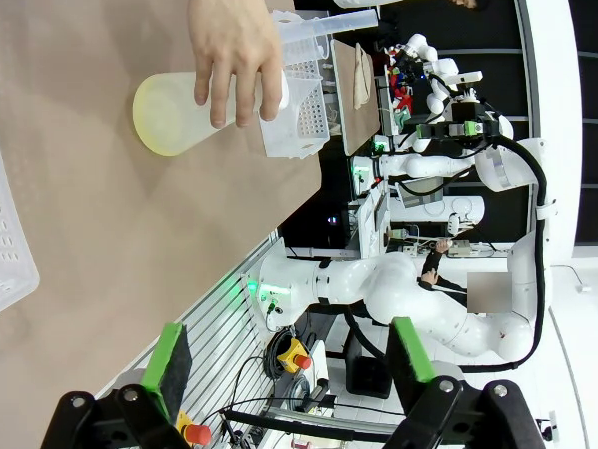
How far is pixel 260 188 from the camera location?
670mm

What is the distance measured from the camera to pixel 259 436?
0.852 m

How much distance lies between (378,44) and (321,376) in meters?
3.720

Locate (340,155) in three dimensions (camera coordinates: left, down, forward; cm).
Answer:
(-22.5, -37.3, 193.2)

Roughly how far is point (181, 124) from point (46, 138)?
0.204m

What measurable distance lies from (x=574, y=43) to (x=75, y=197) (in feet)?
17.479

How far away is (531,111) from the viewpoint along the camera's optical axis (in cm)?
402.1

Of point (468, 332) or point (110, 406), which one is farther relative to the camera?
point (468, 332)

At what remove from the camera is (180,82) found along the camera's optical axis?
0.441 metres

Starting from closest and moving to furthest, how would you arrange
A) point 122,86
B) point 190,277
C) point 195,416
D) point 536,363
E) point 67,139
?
point 67,139
point 122,86
point 190,277
point 195,416
point 536,363

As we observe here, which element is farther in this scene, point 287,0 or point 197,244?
point 287,0

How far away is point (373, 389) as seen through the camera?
2679 millimetres

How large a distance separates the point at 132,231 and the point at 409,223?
3987 millimetres

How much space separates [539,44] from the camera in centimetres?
350.6

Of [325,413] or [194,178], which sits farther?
[325,413]

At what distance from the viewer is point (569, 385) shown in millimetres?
2281

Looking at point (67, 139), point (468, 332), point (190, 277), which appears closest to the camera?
point (67, 139)

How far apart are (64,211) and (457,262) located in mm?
5084

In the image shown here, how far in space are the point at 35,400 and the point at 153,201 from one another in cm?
26.4

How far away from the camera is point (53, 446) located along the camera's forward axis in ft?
0.236

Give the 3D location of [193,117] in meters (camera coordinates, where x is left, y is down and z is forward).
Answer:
(0.145, -0.148, 0.472)

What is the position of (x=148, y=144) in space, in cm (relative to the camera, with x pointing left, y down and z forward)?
(17.9, -9.6, 40.0)

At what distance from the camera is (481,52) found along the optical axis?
4.151 meters
